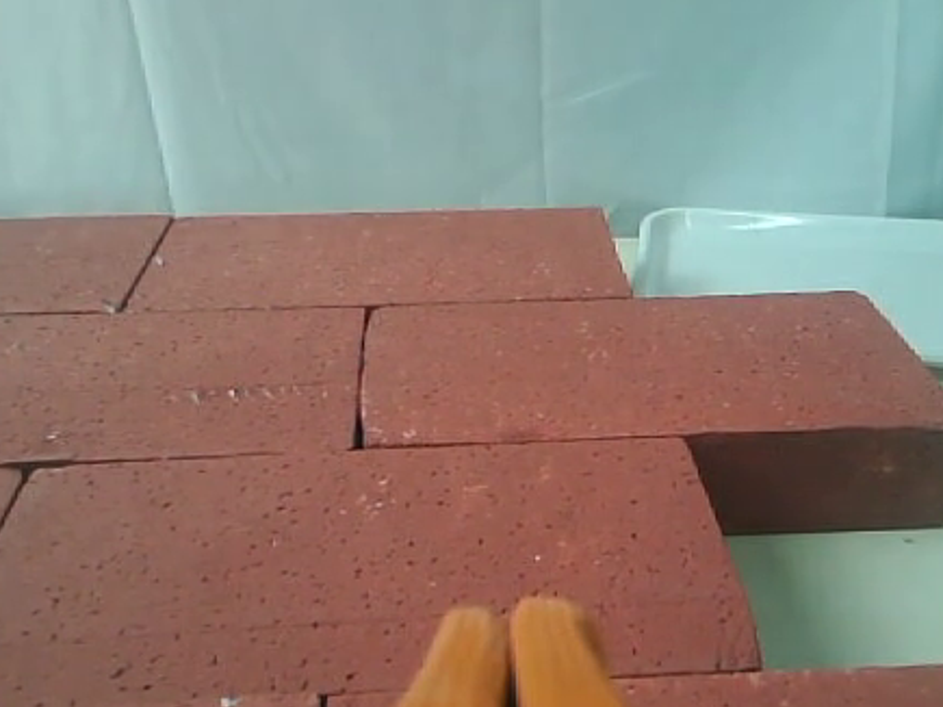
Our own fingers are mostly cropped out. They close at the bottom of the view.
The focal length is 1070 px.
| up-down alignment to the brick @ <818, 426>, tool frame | 0.079 m down |
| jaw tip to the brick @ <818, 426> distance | 0.312 m |
